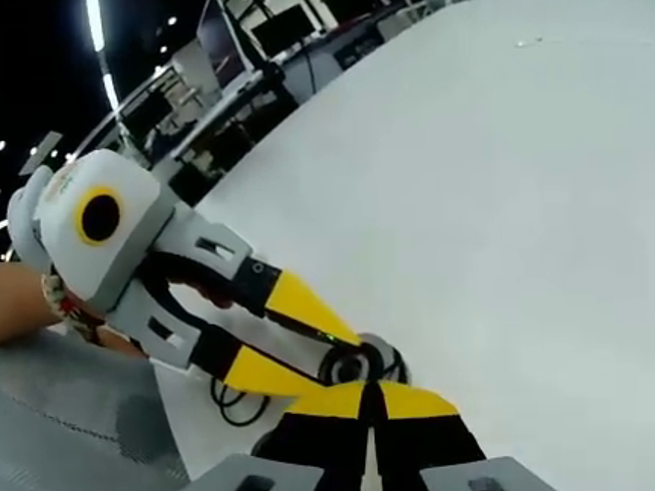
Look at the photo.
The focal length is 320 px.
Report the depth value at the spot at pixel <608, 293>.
That's 100 millimeters.
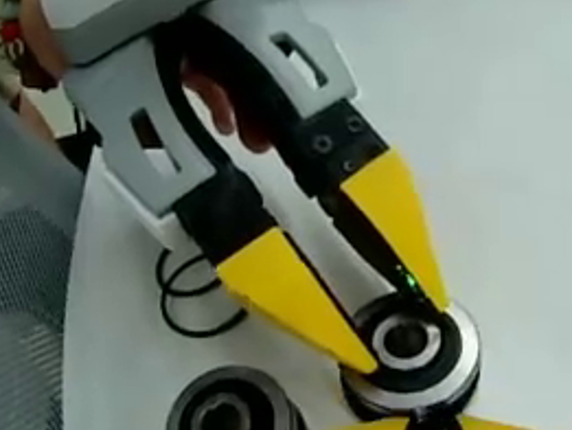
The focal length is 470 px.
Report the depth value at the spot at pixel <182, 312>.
That's 187 millimeters.
